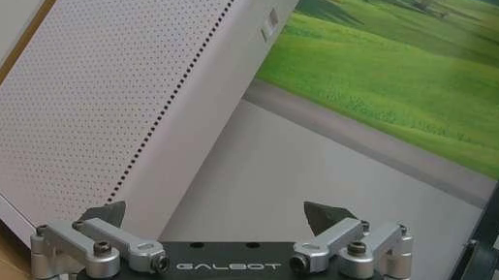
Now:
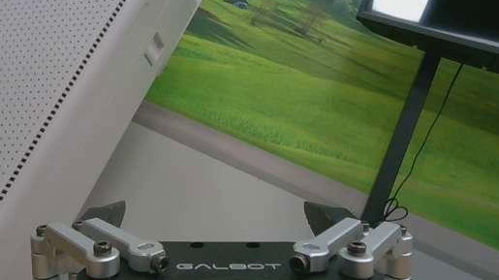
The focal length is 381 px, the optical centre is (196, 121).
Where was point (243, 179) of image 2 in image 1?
[352, 157]
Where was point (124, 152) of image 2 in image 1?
[231, 127]
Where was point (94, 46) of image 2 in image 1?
[219, 20]
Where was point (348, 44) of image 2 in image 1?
[476, 18]
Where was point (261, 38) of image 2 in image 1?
[374, 14]
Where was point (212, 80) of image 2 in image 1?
[321, 58]
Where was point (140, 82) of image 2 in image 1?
[255, 57]
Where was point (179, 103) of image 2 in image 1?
[286, 80]
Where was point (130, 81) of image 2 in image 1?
[246, 56]
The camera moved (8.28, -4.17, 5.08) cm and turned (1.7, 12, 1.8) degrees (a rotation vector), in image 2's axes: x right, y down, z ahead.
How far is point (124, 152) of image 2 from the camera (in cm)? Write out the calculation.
In image 1: (231, 127)
Lens distortion: small
Without the rotation = (231, 127) rotated by (-1.7, -12, -1.8) degrees = (151, 139)
Shift in x = 151 - 124 = 27 px
Pixels from centre = 151 - 196 = -45 px
Depth = (focal length * move right - pixels from centre * move ahead) / shift = (381 * 8.28 - (-45) * 5.08) / 27 = (3154.68 - (-228.6)) / 27 = 3383.28 / 27 = 125.3 cm
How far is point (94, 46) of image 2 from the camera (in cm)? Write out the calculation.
In image 1: (219, 20)
Lens distortion: small
Without the rotation = (219, 20) rotated by (-1.7, -12, -1.8) degrees = (136, 32)
Shift in x = 136 - 94 = 42 px
Pixels from centre = 136 - 196 = -60 px
Depth = (focal length * move right - pixels from centre * move ahead) / shift = (381 * 8.28 - (-60) * 5.08) / 42 = (3154.68 - (-304.8)) / 42 = 3459.48 / 42 = 82.4 cm
